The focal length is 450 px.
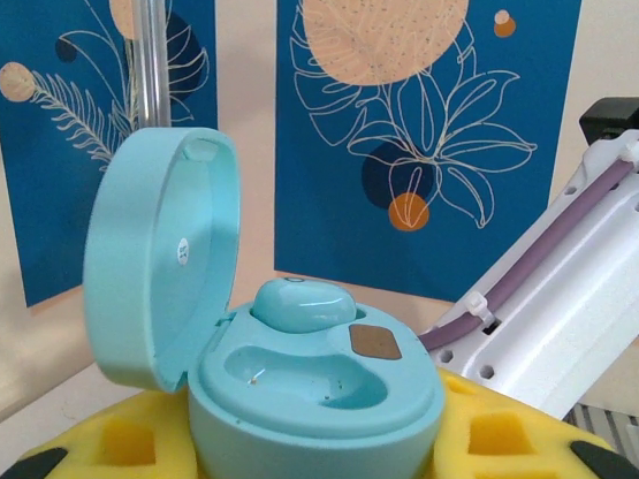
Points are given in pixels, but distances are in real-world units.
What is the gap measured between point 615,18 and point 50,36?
735 millimetres

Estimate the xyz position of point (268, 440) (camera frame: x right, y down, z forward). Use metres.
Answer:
(-0.006, 0.024, 0.054)

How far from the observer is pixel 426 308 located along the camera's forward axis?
0.724m

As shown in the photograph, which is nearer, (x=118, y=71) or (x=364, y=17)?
(x=364, y=17)

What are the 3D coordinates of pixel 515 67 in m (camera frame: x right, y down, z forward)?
(0.258, -0.227, 0.594)

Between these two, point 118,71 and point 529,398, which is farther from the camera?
point 118,71

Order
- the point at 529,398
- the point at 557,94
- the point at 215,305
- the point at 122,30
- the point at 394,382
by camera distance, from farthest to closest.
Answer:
the point at 122,30 > the point at 557,94 > the point at 529,398 > the point at 215,305 > the point at 394,382

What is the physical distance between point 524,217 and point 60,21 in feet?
2.329

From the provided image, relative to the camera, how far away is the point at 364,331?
8.5 centimetres

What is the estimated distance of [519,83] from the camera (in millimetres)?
597

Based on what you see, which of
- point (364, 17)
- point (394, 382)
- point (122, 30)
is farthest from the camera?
point (122, 30)

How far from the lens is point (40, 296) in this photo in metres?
0.653

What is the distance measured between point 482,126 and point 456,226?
0.484ft

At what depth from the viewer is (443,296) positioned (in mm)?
709

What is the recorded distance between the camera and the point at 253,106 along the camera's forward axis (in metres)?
0.743

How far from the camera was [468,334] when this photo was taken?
0.627ft

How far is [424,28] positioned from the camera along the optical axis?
2.037 ft

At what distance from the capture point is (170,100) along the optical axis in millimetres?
798

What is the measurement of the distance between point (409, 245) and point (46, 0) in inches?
24.47

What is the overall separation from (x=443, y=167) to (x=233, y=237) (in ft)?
1.975

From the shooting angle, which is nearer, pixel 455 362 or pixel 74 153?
pixel 455 362

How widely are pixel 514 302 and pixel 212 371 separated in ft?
0.511

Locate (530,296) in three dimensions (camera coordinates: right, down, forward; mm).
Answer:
(85, 23, 185)
